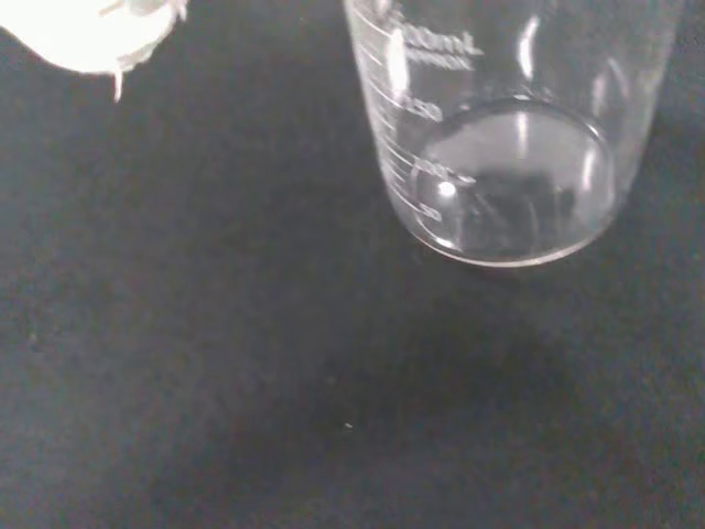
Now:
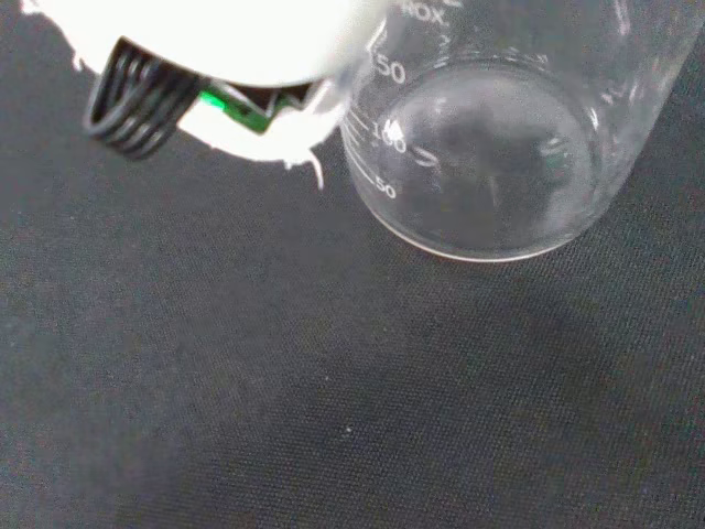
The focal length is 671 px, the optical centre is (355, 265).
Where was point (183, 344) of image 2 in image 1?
[212, 338]
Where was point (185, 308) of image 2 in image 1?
[214, 305]
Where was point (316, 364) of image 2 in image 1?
[329, 365]
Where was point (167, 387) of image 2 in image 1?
[199, 376]
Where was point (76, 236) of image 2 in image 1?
[116, 229]
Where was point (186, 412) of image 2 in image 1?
[215, 400]
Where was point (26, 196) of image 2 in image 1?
[69, 187]
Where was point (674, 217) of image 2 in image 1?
[652, 252]
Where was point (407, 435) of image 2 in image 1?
[404, 434]
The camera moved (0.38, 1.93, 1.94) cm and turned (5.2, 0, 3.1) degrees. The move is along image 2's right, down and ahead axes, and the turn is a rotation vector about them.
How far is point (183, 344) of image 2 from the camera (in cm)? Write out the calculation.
Match in image 1: (212, 338)
Lens distortion: small
With the camera's turn undone = (212, 338) rotated by (-5.2, 0, -3.1) degrees = (216, 408)
Disparity in y = 408 - 344 = 64 px
Pixels from centre = 408 - 265 = 143 px
Depth = (focal length · move down - pixels from centre · move ahead) / disparity = (671 · 1.93 - 143 · 1.94) / 64 = (1295.03 - 277.42) / 64 = 1017.61 / 64 = 15.9 cm
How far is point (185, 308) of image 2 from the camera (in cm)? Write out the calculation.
Match in image 1: (214, 305)
Lens distortion: small
With the camera's turn undone = (214, 305) rotated by (-5.2, 0, -3.1) degrees = (217, 374)
Disparity in y = 374 - 308 = 66 px
Pixels from centre = 374 - 265 = 109 px
Depth = (focal length · move down - pixels from centre · move ahead) / disparity = (671 · 1.93 - 109 · 1.94) / 66 = (1295.03 - 211.46) / 66 = 1083.57 / 66 = 16.4 cm
